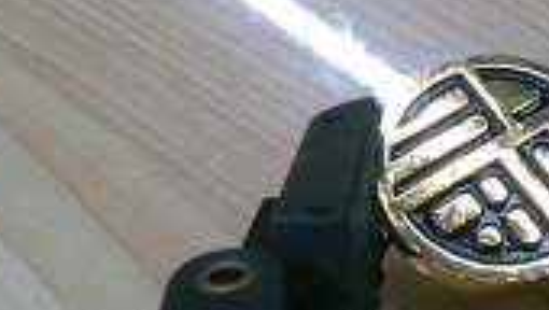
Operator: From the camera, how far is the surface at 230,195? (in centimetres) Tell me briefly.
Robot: Depth: 12.9 centimetres.
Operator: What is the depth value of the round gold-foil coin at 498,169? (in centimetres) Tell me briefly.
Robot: Around 8.1 centimetres.
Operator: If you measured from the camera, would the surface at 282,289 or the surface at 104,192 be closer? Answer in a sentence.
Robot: That would be the surface at 282,289.
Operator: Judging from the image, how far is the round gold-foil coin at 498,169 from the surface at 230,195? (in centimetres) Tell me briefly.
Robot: Around 5.9 centimetres.
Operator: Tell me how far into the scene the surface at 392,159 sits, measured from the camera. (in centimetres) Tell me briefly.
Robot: About 8.5 centimetres from the camera.
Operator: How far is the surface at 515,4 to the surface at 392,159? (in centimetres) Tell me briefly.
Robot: Roughly 6.4 centimetres in a straight line.
